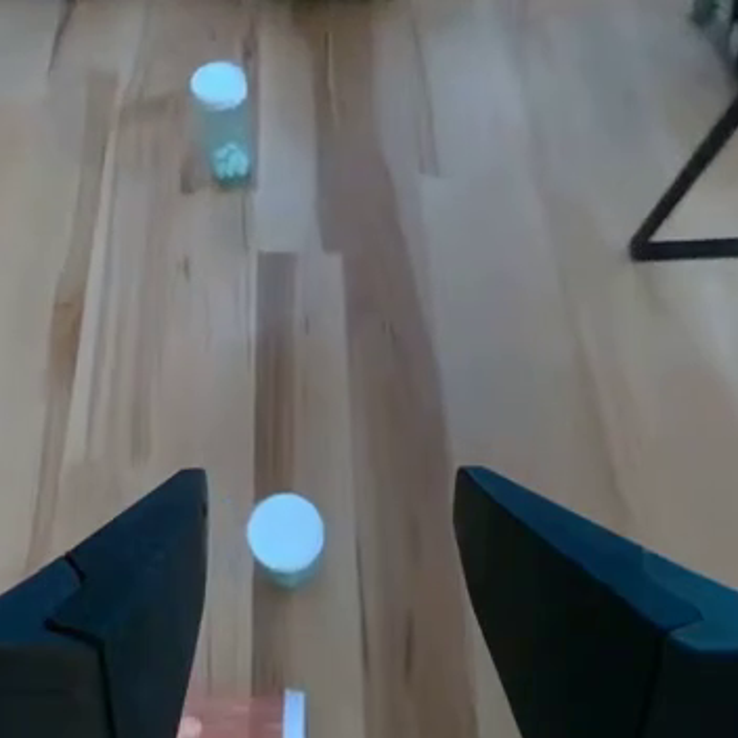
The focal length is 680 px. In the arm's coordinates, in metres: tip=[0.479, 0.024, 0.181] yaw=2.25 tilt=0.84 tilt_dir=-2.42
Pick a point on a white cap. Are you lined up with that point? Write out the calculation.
White cap: pixel (219, 87)
Spot straight below the gripper: (326, 638)
Gap right in the picture ≈ -0.046 m
Gap up in the picture ≈ 0.239 m
Picture right, in the arm's axes = (cos(yaw), sin(yaw)) = (cos(2.25), sin(2.25)) = (-0.628, 0.778)
Picture up, in the arm's axes = (-sin(yaw), cos(yaw)) = (-0.778, -0.628)
Move = gap right * picture right + gap up * picture up = -0.046 * (-0.628, 0.778) + 0.239 * (-0.778, -0.628) = (-0.157, -0.186) m
New position = tip + move = (0.479, 0.024) + (-0.157, -0.186) = (0.322, -0.162) m
Distance to move = sqrt((-0.157)^2 + (-0.186)^2) = 0.243 m
Lined up (within 0.02 m)? 0.243 >= 0.02, so no
